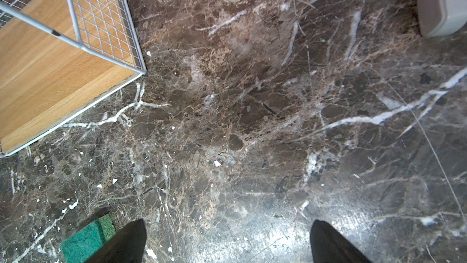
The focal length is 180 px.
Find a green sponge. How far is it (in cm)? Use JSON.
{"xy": [85, 242], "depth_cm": 23.5}
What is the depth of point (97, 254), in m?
0.070
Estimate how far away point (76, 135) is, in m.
0.274
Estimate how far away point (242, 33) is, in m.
0.203
